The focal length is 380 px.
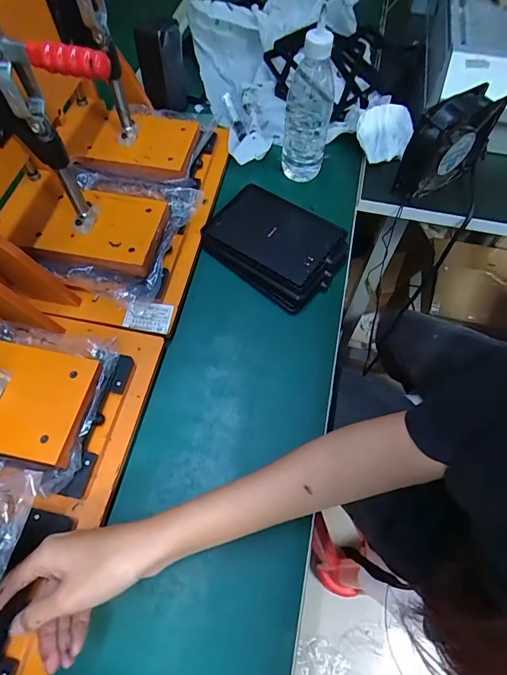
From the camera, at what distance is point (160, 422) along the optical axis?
0.41 meters

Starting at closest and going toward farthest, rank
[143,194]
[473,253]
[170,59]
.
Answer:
[143,194], [170,59], [473,253]

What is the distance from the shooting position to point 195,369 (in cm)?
45.2

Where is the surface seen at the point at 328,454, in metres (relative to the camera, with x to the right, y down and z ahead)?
(0.063, 0.098, 0.323)

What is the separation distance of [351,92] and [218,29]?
0.25 m

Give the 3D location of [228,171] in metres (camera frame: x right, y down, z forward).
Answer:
(-0.037, -0.252, 0.583)

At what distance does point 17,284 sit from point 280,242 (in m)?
0.32

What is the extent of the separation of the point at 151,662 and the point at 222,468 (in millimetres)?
165

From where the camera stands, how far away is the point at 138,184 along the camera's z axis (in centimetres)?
50.2

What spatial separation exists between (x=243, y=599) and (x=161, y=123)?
1.937 feet

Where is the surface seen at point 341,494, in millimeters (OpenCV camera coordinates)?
(74, 133, 325)

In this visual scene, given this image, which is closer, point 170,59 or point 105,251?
point 105,251

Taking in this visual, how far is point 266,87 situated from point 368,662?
4.067 feet

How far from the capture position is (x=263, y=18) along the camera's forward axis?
636mm

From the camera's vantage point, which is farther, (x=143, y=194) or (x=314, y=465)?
(x=143, y=194)

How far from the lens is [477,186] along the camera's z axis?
1.953ft

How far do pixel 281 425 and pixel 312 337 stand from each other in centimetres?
11.9

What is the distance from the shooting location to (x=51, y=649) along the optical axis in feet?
0.94

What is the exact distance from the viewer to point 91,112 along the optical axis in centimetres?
56.1

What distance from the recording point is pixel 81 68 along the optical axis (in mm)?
295

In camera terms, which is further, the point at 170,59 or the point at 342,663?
the point at 342,663

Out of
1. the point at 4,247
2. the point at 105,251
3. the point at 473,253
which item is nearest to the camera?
the point at 4,247

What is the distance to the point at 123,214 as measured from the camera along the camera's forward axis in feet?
1.54
